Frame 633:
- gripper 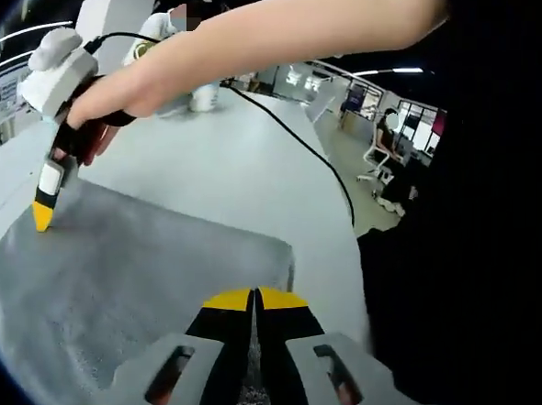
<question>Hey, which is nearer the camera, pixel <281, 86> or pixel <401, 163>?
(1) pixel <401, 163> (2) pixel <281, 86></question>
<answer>1</answer>
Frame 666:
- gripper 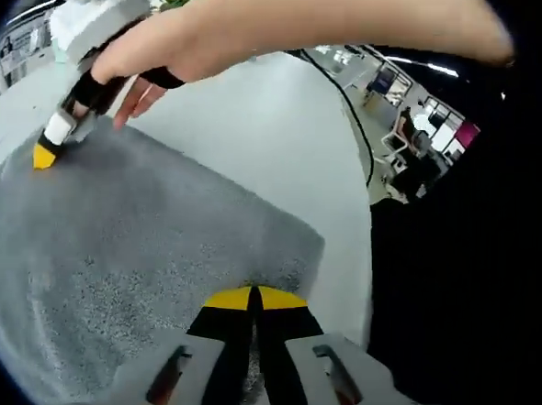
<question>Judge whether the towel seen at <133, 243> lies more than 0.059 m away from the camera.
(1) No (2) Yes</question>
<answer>2</answer>
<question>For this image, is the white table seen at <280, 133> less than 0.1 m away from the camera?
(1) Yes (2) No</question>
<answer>2</answer>
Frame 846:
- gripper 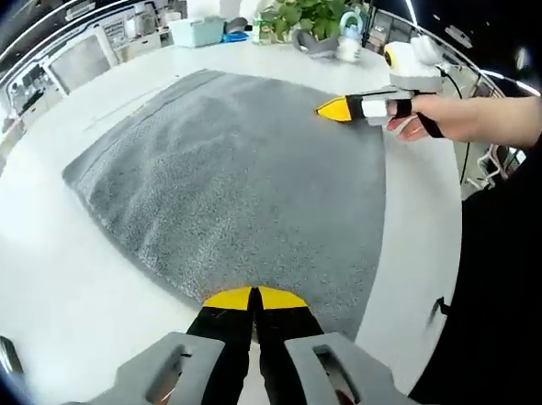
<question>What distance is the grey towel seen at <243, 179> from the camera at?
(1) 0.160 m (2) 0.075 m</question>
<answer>1</answer>
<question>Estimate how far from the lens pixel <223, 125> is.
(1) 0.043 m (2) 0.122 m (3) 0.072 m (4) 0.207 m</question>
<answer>4</answer>
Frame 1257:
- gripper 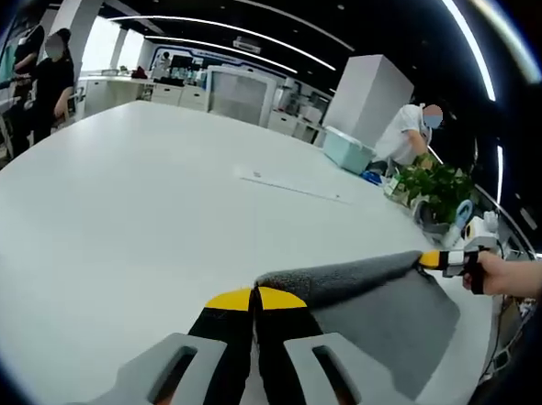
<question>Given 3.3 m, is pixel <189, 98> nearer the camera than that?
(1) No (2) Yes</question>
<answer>2</answer>
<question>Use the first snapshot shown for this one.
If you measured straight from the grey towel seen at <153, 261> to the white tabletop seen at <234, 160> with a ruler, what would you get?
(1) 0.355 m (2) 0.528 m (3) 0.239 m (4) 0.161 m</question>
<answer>3</answer>
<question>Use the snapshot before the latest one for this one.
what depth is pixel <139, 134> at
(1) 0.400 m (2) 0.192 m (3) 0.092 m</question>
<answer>2</answer>
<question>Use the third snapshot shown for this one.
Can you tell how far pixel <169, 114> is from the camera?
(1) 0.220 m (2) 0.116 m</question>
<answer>1</answer>
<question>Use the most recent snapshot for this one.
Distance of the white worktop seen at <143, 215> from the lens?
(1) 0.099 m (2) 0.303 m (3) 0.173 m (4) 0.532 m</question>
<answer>3</answer>
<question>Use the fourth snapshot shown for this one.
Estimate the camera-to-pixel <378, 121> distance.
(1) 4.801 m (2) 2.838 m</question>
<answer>2</answer>
